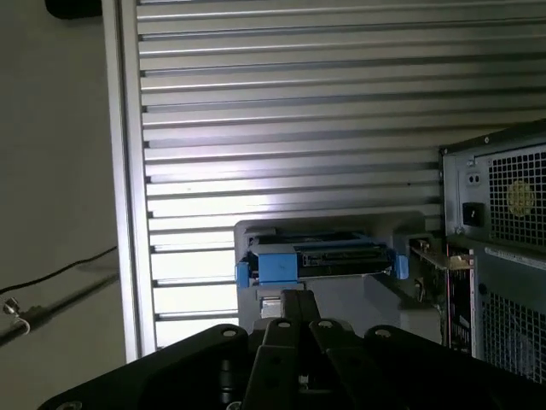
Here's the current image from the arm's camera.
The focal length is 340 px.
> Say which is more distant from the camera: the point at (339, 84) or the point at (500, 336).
point at (339, 84)
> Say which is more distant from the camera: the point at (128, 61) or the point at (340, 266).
point at (128, 61)
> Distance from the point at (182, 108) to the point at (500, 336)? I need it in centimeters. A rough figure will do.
39
